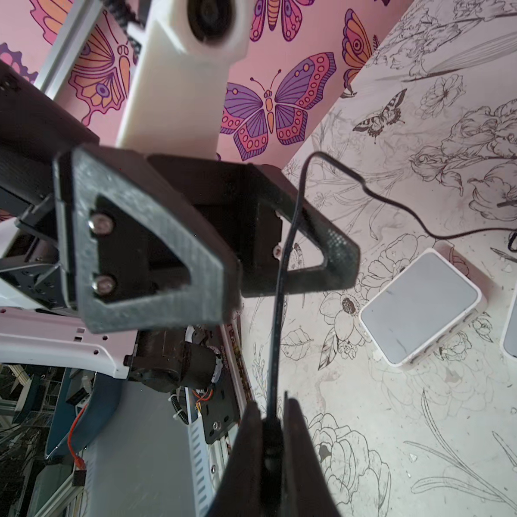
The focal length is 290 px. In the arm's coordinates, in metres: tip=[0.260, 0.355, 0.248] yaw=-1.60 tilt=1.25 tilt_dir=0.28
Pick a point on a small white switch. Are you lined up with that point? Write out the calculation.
Small white switch: at (420, 309)
Going straight down, the gripper lands at: (467, 459)
Gap right in the picture ≈ 0.009 m, after correcting for the viewing angle (in raw pixels, the point is left of the landing spot)
Gap up in the picture ≈ 0.112 m
Picture right, in the arm's axes = (cos(yaw), sin(yaw)) = (cos(-1.60), sin(-1.60)) = (-0.029, -1.000)
Picture up, in the arm's axes = (-sin(yaw), cos(yaw)) = (1.000, -0.029)
Move = gap right × picture right + gap up × picture up = 0.009 × (-0.029, -1.000) + 0.112 × (1.000, -0.029) = (0.112, -0.012) m
New position = tip + move = (0.260, 0.355) + (0.112, -0.012) = (0.372, 0.343) m
Distance to move = √(0.112² + (-0.012)²) = 0.113 m
Lined up (within 0.02 m)? 0.113 ≥ 0.02, so no
